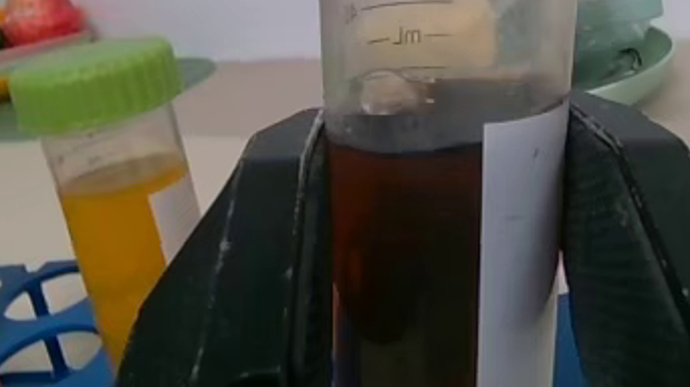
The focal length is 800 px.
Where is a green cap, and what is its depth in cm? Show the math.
Location: (83, 87)
Edges: (15, 105), (176, 65)
Span in the image = √((176 − 15)² + (105 − 65)²) = 166 px
True span ≈ 3.3 cm
Distance from the camera = focal length × true span ÷ span in the image = 800 × 3.3 ÷ 166 = 15.9 cm
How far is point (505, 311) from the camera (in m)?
0.09
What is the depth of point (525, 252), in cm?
8.4
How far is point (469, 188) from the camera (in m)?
0.08
